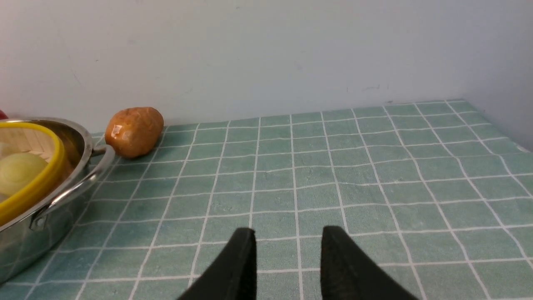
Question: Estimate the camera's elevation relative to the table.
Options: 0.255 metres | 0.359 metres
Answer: 0.255 metres

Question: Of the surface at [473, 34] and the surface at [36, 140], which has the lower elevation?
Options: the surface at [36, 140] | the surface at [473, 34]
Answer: the surface at [36, 140]

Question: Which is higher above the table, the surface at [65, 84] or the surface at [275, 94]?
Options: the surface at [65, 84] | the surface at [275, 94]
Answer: the surface at [65, 84]

